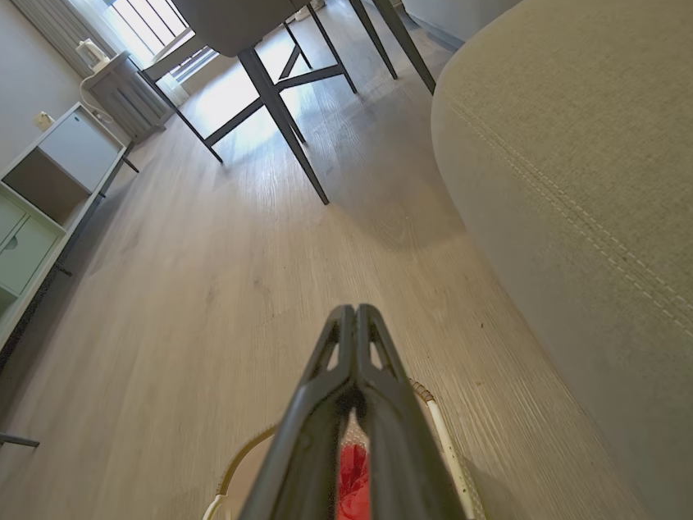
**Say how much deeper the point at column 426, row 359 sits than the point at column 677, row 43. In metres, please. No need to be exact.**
0.40 m

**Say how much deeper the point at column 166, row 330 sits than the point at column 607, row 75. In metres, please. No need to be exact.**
0.90 m

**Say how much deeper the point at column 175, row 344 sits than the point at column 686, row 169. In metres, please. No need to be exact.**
0.89 m

